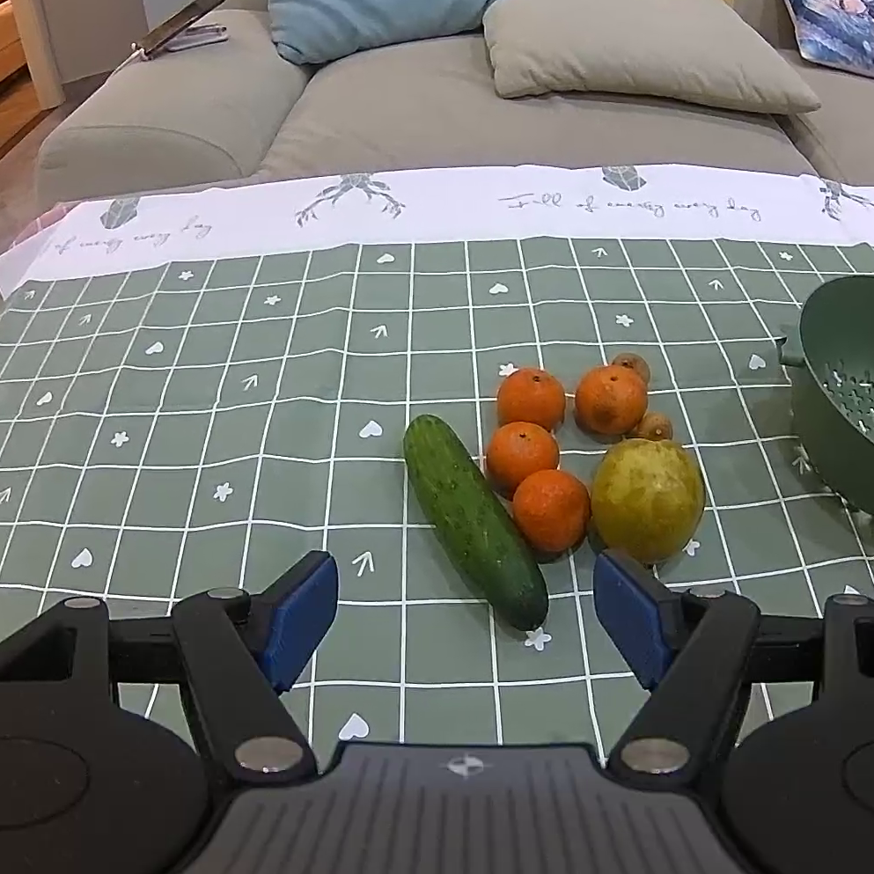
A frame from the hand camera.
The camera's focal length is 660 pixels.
Of the small brown fruit seen at [654, 421] and the cucumber, how many sit further left in the photo than the cucumber: one or none?
Answer:
none
If you numbered the cucumber and the small brown fruit seen at [654, 421] from right to left, which would get number 1: the small brown fruit seen at [654, 421] or the cucumber?
Answer:
the small brown fruit
